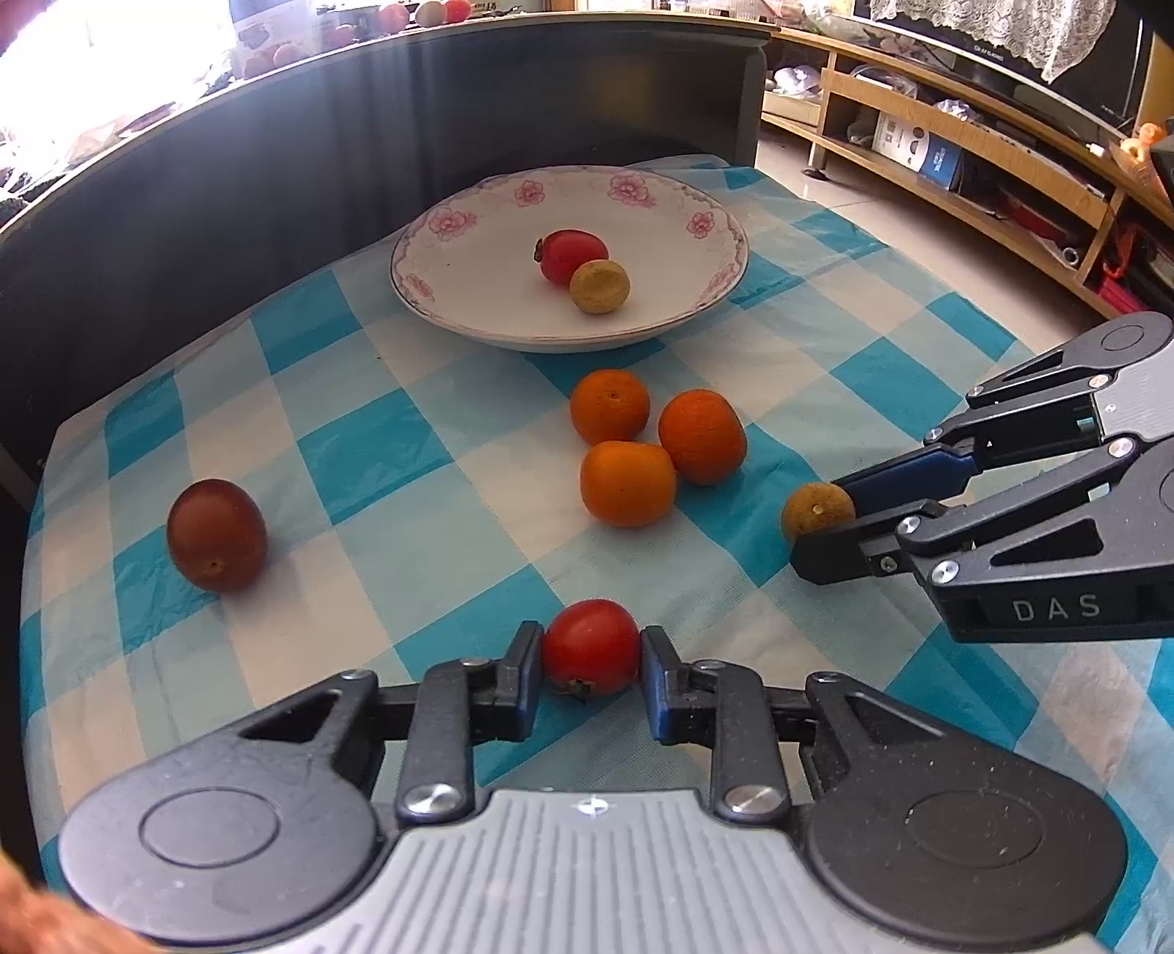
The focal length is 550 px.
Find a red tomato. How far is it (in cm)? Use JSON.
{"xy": [593, 641], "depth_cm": 13.7}
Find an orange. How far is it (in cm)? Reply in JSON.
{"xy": [625, 481], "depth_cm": 17.4}
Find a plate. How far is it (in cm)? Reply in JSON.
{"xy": [467, 273], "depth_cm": 26.5}
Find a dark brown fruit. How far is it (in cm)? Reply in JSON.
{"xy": [218, 541], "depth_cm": 15.3}
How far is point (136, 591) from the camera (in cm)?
16.7
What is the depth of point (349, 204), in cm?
25.5
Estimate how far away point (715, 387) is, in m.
0.228
